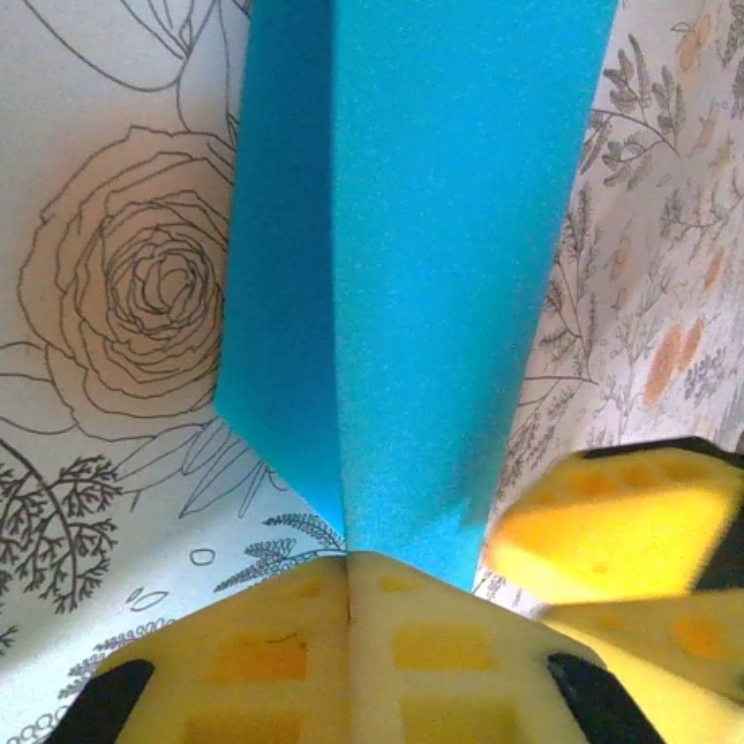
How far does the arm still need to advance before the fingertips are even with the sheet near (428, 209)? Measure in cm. Roughly 3.2 cm.
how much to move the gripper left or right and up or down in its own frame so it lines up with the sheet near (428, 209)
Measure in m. Right: 0.013 m, up: 0.049 m.
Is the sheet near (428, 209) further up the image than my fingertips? Yes.
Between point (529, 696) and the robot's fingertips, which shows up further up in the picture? The robot's fingertips.
